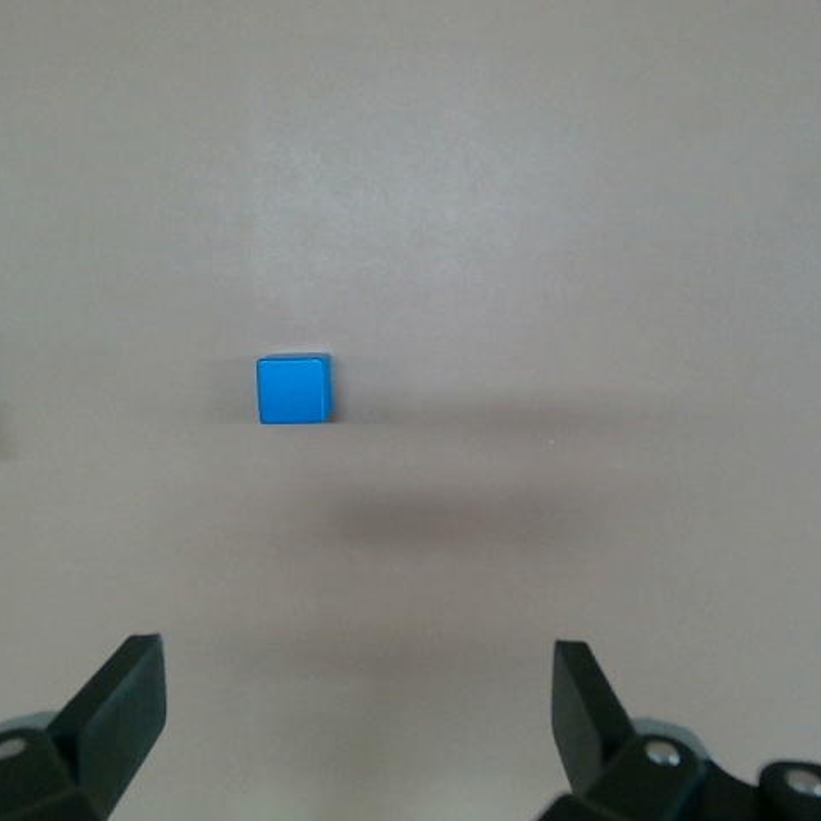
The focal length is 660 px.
Input: Move the end effector until it points at the blue block near (x=291, y=380) — how far in each direction, sideways and vertical? Roughly is fine.
Output: 0.07 m left and 0.05 m up
Input: How deep is the blue block near (x=291, y=380) relative to the fingertips, in the gripper's pointing direction? Roughly is fine.
Output: 0.34 m
